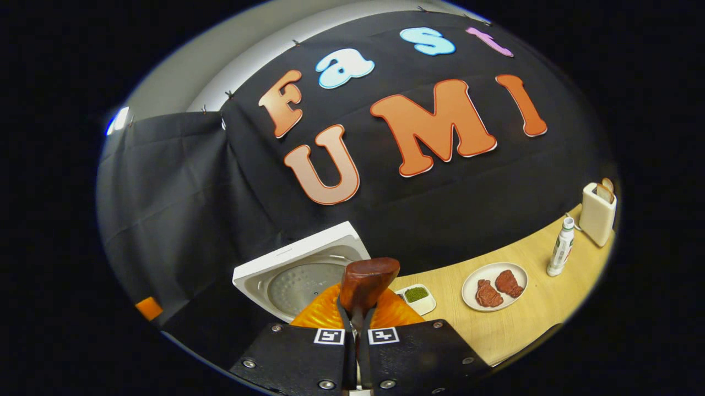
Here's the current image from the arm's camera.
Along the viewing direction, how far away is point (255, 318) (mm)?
Around 512 mm.
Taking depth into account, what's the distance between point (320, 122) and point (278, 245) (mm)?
Around 681 mm.
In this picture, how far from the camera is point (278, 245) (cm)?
Around 81.5 cm.
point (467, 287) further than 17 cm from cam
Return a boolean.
True
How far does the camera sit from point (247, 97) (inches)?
Around 26.6 in.
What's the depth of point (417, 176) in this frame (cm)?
Around 58.1 cm.
